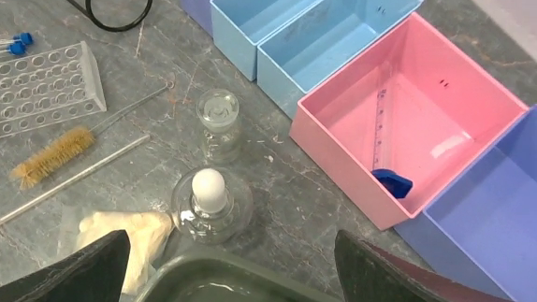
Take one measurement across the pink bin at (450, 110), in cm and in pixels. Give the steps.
Physical span ≈ 17.9 cm
Edge pixels: (334, 180), (466, 56)
Apparent span = sqrt((466 - 334)^2 + (180 - 56)^2) = 181 px
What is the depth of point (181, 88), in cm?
43.7
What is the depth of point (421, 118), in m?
0.423
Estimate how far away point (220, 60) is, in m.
0.448
